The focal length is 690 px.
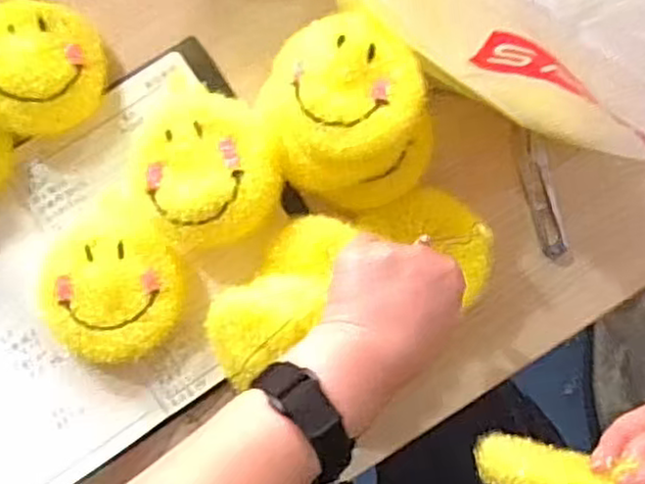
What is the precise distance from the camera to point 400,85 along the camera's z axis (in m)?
0.48

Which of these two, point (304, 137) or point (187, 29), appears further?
point (187, 29)

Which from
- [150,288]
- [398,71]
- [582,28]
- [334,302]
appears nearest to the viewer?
[582,28]

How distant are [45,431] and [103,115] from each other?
256 millimetres

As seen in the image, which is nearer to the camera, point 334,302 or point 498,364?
point 334,302

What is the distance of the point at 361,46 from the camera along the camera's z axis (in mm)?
484

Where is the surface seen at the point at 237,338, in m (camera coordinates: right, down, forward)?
(-0.063, 0.071, 0.522)

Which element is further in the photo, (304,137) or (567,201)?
(567,201)

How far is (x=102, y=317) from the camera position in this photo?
544mm

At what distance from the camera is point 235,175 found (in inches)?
20.35

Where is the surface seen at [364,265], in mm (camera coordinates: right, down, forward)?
(26, 14, 422)

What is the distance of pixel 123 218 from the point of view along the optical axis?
0.55 meters

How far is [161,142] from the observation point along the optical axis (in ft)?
1.75

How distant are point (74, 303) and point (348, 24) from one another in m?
0.29

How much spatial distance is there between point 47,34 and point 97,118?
7.3 centimetres

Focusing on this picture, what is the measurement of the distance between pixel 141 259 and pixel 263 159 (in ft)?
0.43

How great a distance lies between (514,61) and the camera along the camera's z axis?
378 millimetres

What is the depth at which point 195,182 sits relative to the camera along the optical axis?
52.9 centimetres

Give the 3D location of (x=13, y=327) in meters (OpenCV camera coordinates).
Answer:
(-0.246, 0.068, 0.568)

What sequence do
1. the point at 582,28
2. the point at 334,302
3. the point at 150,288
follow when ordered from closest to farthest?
the point at 582,28 → the point at 334,302 → the point at 150,288

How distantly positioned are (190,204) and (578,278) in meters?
0.33

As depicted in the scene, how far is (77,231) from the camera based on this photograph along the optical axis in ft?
1.79

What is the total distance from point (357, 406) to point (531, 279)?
0.27m
